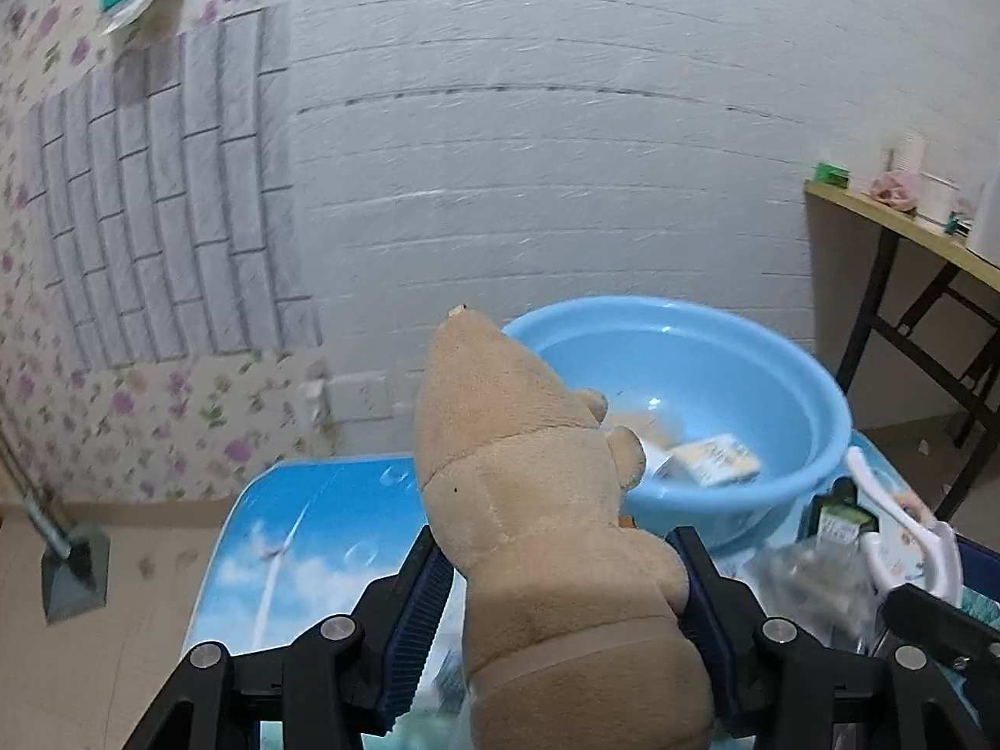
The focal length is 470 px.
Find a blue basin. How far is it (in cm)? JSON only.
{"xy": [745, 375], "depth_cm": 37.4}
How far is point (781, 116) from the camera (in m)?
0.637
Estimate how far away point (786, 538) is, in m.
0.304
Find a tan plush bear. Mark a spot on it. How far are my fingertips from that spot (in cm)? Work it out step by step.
Where the fingertips would meet: at (554, 537), depth ≈ 13.1 cm
Tan plush bear: at (545, 569), depth ≈ 8.2 cm
Forward = object depth - fingertip depth = 8.2 - 13.1 = -4.9 cm
Right of the fingertips ≈ -0.1 cm
Down from the fingertips ≈ -0.7 cm
Total distance = sqrt(forward^2 + right^2 + down^2) = sqrt((-4.9)^2 + (-0.1)^2 + (-0.7)^2) = 5.0 cm
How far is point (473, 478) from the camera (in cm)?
8.9
